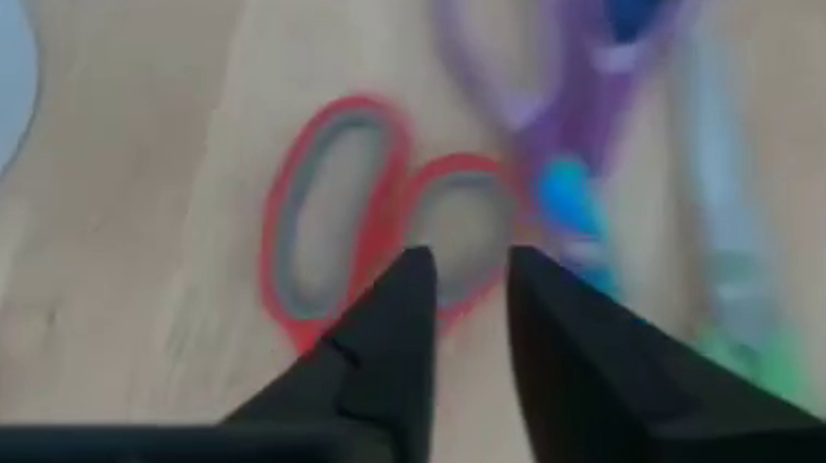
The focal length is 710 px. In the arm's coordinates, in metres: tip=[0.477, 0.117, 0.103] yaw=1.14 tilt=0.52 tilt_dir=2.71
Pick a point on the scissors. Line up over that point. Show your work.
Scissors: pixel (425, 206)
Going straight down, the gripper lands at: (445, 283)
Offset right in the picture ≈ -0.006 m
Offset up in the picture ≈ 0.023 m
Picture right, in the arm's axes = (cos(yaw), sin(yaw)) = (cos(1.14), sin(1.14)) = (0.418, 0.909)
Picture up, in the arm's axes = (-sin(yaw), cos(yaw)) = (-0.909, 0.418)
Move = offset right × picture right + offset up × picture up = -0.006 × (0.418, 0.909) + 0.023 × (-0.909, 0.418) = (-0.023, 0.004) m
Target = tip + move = (0.477, 0.117) + (-0.023, 0.004) = (0.454, 0.121) m
Length of the move = √((-0.023)² + 0.004²) = 0.023 m
Lined up before the move (within 0.02 m)? 0.023 ≥ 0.02, so no
